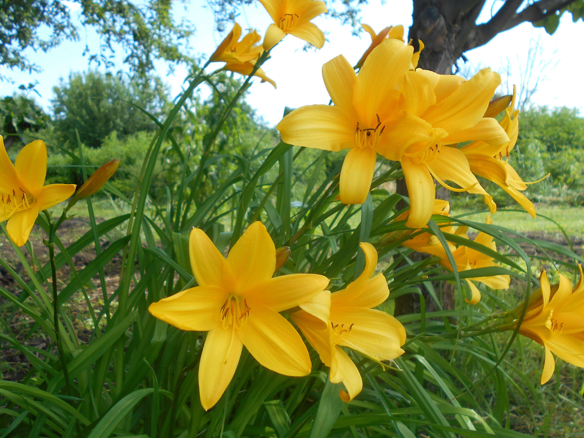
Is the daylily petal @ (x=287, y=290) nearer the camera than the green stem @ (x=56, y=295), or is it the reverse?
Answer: the daylily petal
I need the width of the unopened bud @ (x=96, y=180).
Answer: 1.1 cm
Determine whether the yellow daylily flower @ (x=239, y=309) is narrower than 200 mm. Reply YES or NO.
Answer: YES
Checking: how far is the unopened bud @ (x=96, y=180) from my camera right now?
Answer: 31.1 cm
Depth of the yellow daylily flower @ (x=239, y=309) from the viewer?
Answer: 27.3 cm
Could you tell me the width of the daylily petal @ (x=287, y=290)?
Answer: 1.9 cm
